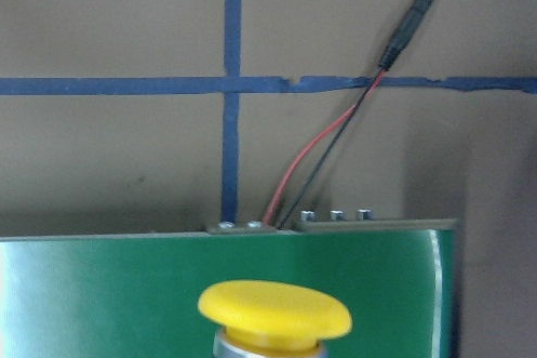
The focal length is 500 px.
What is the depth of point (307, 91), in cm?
30.8
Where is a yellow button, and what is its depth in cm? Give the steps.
Pixel: (269, 318)
Edge pixels: (201, 312), (352, 326)
Size in pixels = sqrt((352 - 201)**2 + (326 - 312)**2) = 152 px
Physical size ~ 4.3 cm
Depth = focal length * physical size / size in pixels = 500 * 4.3 / 152 = 14.1 cm
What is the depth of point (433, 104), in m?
0.309
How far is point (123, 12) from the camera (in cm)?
30.3
